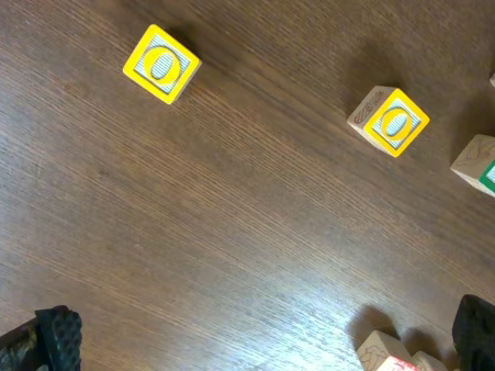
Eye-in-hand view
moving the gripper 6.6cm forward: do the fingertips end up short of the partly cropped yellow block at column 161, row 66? Yes
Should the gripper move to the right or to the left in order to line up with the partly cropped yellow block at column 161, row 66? left
